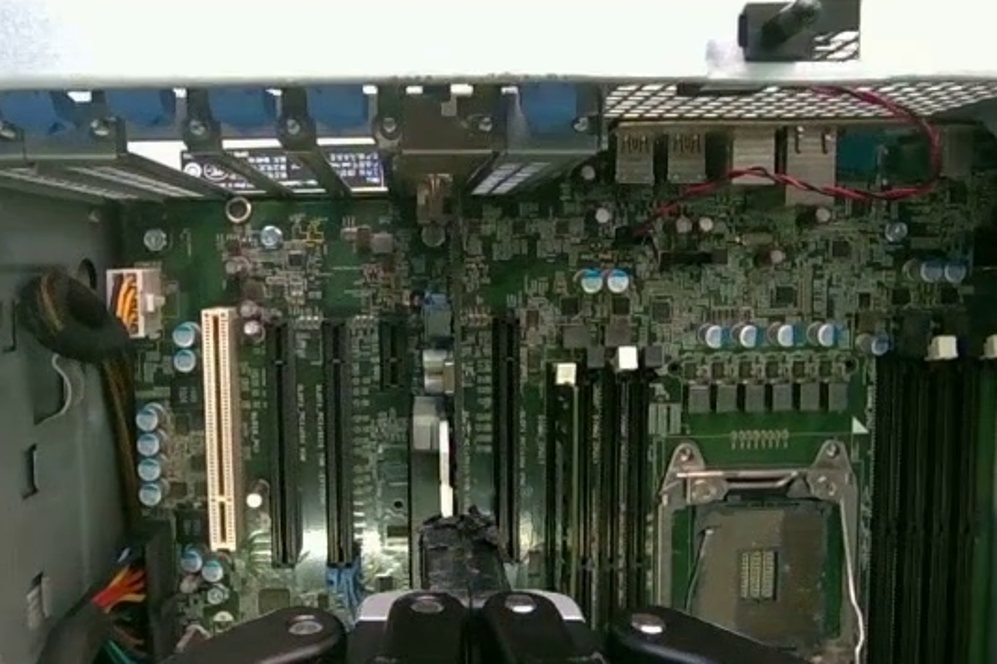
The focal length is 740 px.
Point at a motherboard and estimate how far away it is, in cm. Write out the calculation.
Pixel: (612, 365)
Endpoints: (134, 373), (971, 415)
Span in the image = sqrt((971 - 134)**2 + (415 - 373)**2) = 838 px
True span ~ 31.0 cm
Distance from the camera = focal length * true span / span in the image = 740 * 31.0 / 838 = 27.4 cm
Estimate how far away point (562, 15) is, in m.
0.115
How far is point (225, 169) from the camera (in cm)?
18.4
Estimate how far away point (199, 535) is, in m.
0.270
